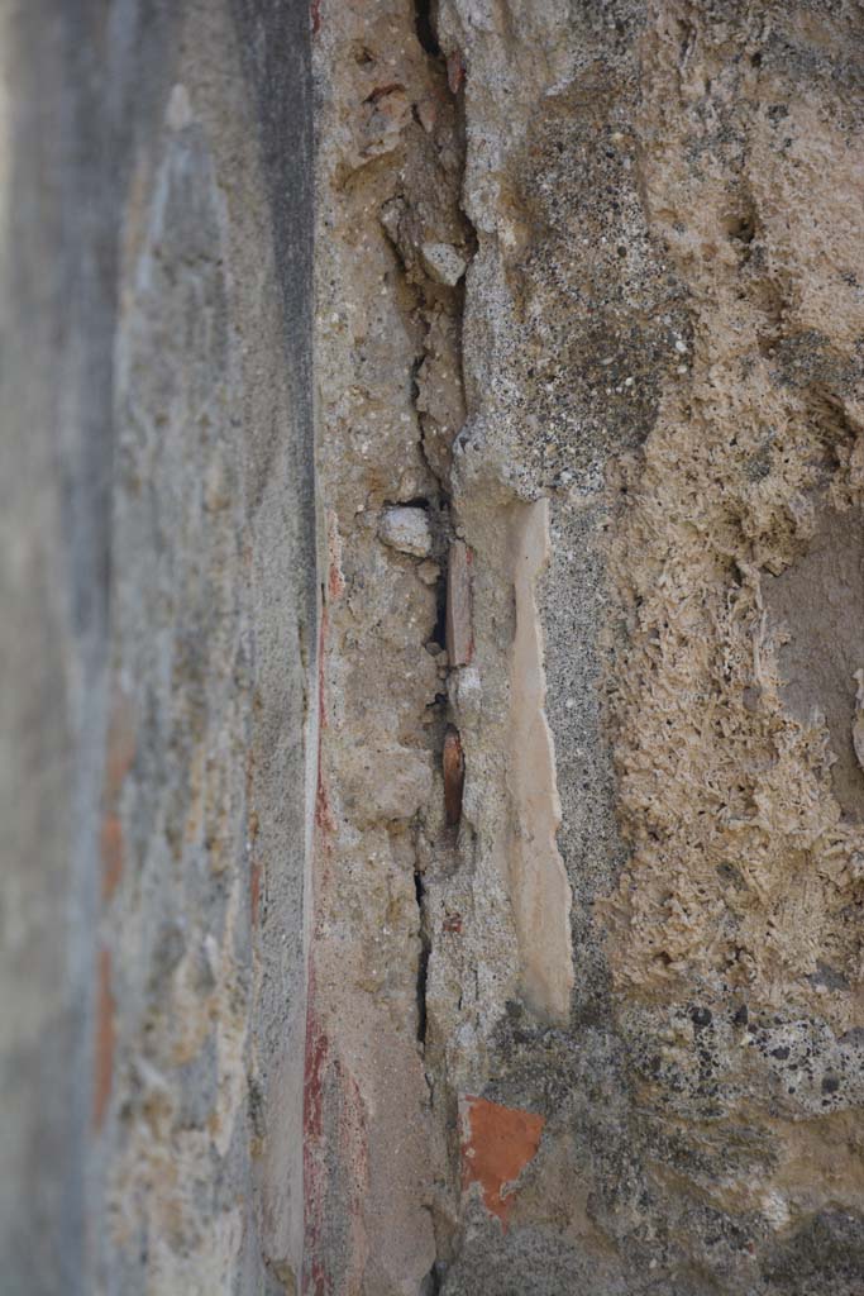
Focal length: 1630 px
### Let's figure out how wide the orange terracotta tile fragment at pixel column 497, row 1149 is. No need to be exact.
approx. 3 centimeters

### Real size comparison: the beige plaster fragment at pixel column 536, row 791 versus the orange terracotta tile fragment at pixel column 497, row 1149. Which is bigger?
the beige plaster fragment

